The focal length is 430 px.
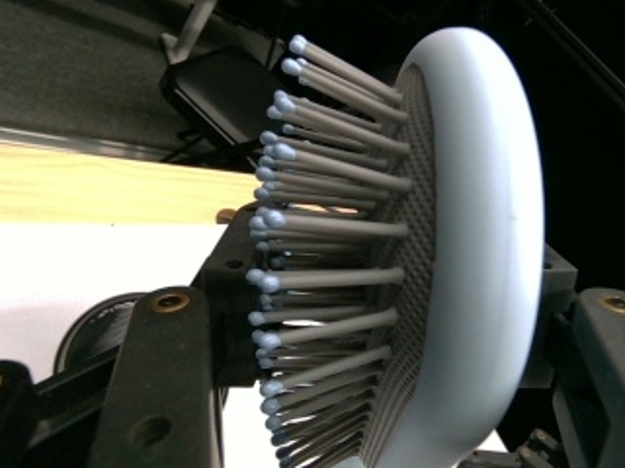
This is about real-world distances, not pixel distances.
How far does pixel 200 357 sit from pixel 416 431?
3.7cm

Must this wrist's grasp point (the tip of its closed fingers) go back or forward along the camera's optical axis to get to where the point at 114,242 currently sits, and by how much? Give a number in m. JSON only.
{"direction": "forward", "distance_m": 0.262}

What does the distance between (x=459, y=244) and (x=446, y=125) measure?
0.78 inches

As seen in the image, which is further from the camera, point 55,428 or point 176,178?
point 176,178

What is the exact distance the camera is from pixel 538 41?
108.1cm

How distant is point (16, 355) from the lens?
28.5cm

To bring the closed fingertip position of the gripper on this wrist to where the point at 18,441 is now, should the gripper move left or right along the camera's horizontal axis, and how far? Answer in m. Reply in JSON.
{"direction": "left", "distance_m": 0.058}

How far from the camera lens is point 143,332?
0.07m

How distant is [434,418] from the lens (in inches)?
2.60

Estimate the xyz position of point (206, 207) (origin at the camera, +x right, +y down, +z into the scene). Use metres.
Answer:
(-0.120, -0.030, 0.491)

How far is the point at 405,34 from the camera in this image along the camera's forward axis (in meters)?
1.31

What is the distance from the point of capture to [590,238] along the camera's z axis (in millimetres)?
1006

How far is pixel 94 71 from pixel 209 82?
628 mm

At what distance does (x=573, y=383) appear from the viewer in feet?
0.23

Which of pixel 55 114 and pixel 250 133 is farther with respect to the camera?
pixel 55 114

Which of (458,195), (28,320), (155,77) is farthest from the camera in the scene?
(155,77)

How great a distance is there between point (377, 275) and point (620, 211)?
1.15 meters

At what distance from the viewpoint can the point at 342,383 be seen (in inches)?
3.20

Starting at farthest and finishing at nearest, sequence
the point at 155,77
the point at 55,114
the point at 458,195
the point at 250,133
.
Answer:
1. the point at 155,77
2. the point at 55,114
3. the point at 250,133
4. the point at 458,195

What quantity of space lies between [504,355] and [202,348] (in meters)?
0.04

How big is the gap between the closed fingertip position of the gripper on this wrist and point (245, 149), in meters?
0.87

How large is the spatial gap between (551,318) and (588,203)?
3.740 ft

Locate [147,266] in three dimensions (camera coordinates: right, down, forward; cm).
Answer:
(-14.2, 2.8, 37.8)

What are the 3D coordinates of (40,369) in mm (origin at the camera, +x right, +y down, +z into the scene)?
(-176, 88, 287)

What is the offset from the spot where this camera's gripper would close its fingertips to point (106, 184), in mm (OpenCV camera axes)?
(-218, -51, 318)

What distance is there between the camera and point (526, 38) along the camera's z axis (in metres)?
1.10
